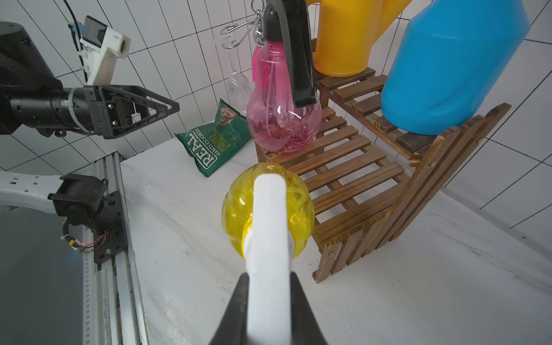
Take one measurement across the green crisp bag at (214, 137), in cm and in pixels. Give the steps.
True span: about 20.8 cm
Edges: (191, 156), (242, 116)
Span in pixels = sqrt((242 - 191)^2 + (156 - 116)^2) = 65 px
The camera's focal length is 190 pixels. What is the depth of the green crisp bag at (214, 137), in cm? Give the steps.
Depth = focal length * true span / span in pixels = 190 * 20.8 / 65 = 60.8 cm
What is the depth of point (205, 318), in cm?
36.7
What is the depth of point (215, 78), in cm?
77.2
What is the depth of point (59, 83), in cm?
28.8
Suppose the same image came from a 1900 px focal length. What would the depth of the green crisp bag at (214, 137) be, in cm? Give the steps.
Depth = focal length * true span / span in pixels = 1900 * 20.8 / 65 = 608.0 cm
